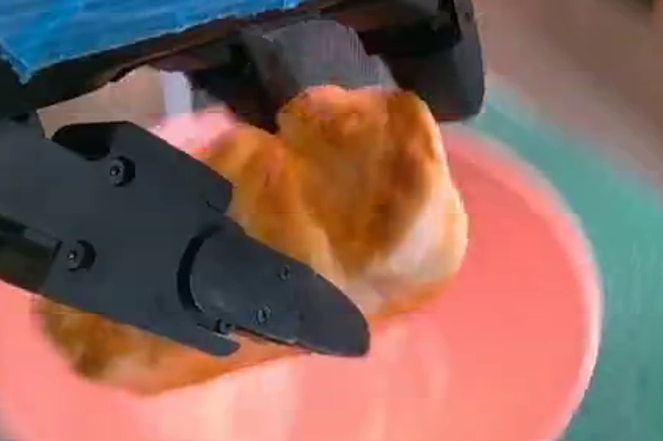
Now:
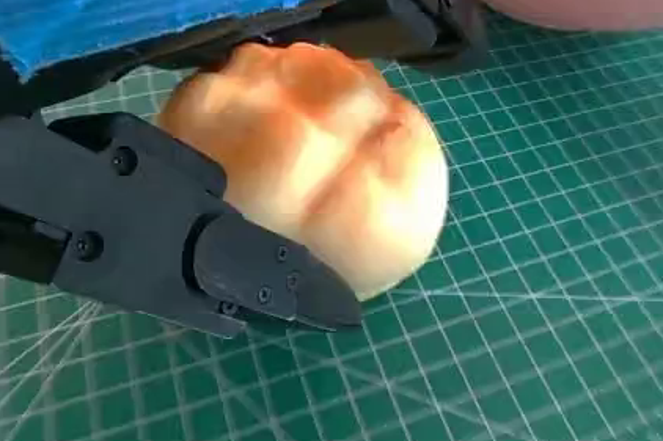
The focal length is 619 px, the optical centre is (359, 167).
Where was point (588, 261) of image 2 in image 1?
out of view
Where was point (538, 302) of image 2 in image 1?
out of view
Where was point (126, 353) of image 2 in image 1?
out of view
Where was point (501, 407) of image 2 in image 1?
out of view
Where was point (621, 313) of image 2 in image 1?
out of view
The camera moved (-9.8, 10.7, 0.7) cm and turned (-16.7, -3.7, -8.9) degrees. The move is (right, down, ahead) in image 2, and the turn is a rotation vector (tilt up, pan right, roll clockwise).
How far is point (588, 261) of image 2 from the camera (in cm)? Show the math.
In image 1: out of view, so can't triangulate
Estimated depth ~ 18.4 cm
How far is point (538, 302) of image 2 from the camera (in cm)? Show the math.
In image 1: out of view, so can't triangulate
Estimated depth ~ 17.3 cm
